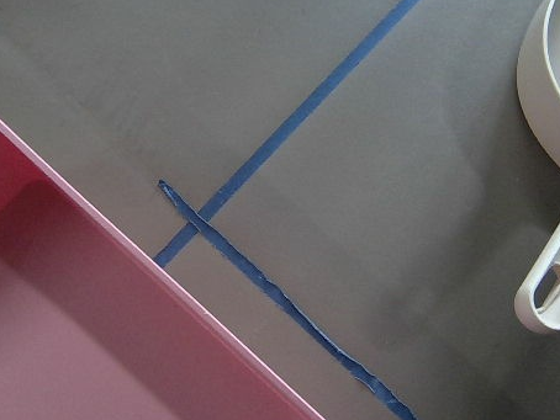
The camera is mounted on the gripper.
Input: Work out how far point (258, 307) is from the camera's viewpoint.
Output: Its depth is about 38.9 cm.
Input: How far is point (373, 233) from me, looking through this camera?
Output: The depth is 40.6 cm.
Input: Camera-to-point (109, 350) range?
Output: I'd say 37.0 cm.
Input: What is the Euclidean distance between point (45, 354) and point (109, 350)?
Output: My estimate is 4.0 cm.
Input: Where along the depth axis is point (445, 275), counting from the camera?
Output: I'd say 40.6 cm.
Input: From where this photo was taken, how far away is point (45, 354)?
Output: Somewhere near 36.6 cm.
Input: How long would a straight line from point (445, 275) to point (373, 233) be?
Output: Somewhere around 5.9 cm.
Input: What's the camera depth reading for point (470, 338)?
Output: Close to 40.1 cm.
